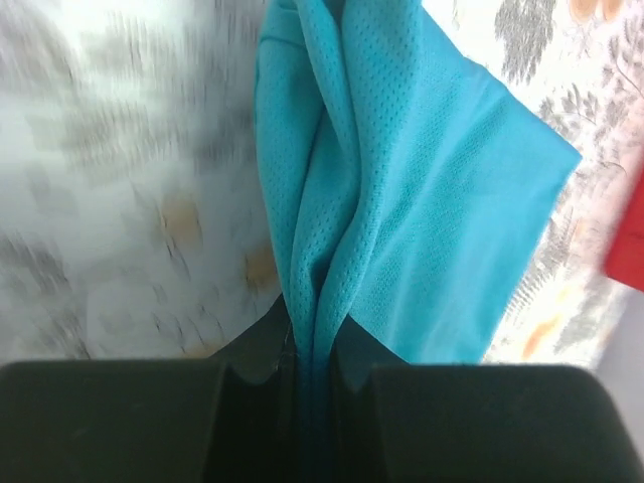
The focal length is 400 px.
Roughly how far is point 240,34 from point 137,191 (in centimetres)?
5.3

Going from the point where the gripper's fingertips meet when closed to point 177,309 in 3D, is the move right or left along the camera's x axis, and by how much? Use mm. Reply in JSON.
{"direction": "left", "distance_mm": 44}

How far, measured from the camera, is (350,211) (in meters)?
0.098

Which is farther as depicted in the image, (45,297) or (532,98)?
(532,98)

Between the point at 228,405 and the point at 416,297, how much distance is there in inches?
6.34

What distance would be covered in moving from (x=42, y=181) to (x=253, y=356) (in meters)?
0.067

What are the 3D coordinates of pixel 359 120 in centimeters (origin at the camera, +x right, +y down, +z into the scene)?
(1.1, -3.1, 9.8)

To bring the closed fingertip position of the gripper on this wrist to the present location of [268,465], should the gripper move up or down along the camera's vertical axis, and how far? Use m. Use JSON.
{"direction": "down", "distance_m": 0.021}

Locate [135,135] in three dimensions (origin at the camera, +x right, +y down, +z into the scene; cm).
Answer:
(-4.7, -2.9, 10.4)

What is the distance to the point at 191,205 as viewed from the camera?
0.121 m

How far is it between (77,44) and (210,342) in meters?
0.100

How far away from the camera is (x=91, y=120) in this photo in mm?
97

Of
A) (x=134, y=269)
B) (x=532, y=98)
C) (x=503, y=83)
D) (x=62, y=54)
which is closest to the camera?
(x=62, y=54)

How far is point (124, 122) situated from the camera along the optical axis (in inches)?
3.98

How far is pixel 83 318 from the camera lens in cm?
11.3

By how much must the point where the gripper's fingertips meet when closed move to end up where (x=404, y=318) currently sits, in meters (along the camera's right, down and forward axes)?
(0.045, 0.018, 0.042)

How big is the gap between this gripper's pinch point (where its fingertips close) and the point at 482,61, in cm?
13.5

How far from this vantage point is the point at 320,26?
3.82 inches

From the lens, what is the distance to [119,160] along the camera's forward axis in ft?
0.340

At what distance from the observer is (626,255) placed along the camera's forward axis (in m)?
0.442

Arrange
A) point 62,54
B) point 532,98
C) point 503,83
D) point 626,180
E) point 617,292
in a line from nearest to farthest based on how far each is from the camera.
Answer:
point 62,54 → point 503,83 → point 532,98 → point 626,180 → point 617,292

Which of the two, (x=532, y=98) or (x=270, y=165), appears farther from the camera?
(x=532, y=98)

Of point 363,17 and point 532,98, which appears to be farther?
point 532,98

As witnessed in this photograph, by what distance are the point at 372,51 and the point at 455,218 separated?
0.385ft

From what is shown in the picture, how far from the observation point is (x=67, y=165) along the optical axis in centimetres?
9.7

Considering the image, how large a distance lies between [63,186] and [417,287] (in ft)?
0.493

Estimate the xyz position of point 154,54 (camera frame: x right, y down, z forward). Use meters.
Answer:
(-0.041, -0.049, 0.100)
